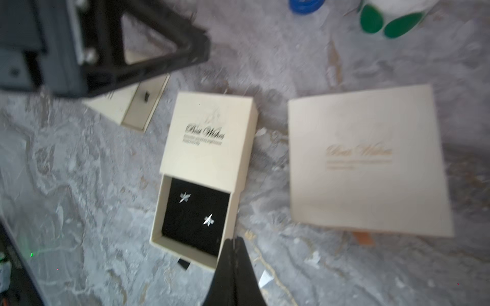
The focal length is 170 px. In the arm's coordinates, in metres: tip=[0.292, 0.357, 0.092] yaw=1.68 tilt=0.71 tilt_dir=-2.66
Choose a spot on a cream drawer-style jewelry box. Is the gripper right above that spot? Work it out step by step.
Cream drawer-style jewelry box: pixel (211, 132)
Where the gripper would land: (260, 221)
Gap right in the image ≈ -0.037 m
Gap up in the image ≈ 0.077 m
Image right, in the arm's axes = (cos(yaw), sin(yaw)) = (cos(1.68), sin(1.68)) = (-0.109, 0.994)
Image up, in the arm's axes = (-sin(yaw), cos(yaw)) = (-0.994, -0.109)
Move = gap right * image right + gap up * image up = -0.037 * (-0.109, 0.994) + 0.077 * (-0.994, -0.109) = (-0.073, -0.045) m
New position = tip + move = (0.292, 0.357) + (-0.073, -0.045) = (0.219, 0.312) m
Length of the move = sqrt((-0.073)^2 + (-0.045)^2) = 0.086 m
Lined up (within 0.02 m)? 0.086 >= 0.02, so no
